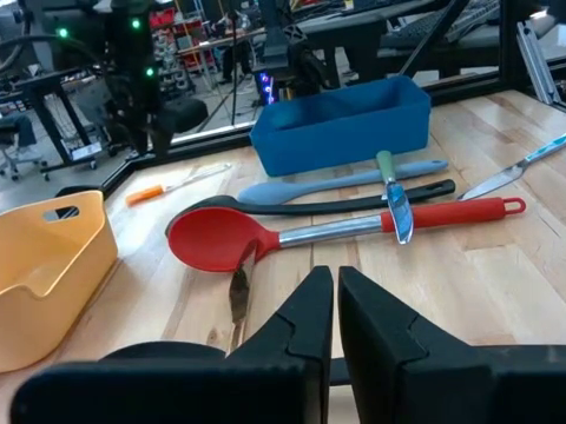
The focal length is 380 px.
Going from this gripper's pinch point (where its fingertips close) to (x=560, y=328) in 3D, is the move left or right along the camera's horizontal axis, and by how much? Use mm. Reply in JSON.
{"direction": "right", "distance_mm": 162}

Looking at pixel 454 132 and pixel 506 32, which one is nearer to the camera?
pixel 454 132

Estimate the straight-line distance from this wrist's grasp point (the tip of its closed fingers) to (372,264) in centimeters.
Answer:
24.0

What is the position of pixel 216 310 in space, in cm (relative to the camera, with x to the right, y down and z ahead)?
(-5.8, 8.7, 33.8)

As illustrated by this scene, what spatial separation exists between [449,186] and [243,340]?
26.4 centimetres

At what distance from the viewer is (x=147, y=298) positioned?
37.9 centimetres

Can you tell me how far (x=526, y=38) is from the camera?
23.75 inches

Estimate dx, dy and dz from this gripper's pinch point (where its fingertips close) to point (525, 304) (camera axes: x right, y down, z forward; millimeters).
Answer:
(154, 44, 147)

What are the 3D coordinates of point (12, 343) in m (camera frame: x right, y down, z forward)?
(-0.226, 0.110, 0.325)

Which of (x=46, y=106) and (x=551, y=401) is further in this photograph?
(x=46, y=106)

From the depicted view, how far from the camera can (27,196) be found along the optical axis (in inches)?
142.62

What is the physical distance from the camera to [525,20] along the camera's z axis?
0.608 m

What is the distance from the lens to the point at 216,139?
30.20 inches

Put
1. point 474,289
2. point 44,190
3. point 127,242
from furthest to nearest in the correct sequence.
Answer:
point 44,190, point 127,242, point 474,289

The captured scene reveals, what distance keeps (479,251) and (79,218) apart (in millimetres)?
450

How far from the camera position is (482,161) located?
453 mm

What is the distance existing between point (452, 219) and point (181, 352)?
261mm

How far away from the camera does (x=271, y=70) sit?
0.651 metres

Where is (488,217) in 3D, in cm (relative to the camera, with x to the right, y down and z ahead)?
(19.1, 0.5, 34.4)

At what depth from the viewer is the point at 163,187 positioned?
64.3cm

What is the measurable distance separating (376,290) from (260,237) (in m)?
0.312

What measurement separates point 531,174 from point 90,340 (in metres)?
0.469

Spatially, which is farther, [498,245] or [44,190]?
[44,190]

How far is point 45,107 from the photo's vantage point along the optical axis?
367.3 cm

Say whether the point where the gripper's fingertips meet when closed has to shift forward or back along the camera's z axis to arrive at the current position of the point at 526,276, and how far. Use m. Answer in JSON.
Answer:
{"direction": "forward", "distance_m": 0.170}

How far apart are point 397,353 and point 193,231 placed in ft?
1.110

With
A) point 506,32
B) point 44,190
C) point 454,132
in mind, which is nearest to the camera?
point 454,132
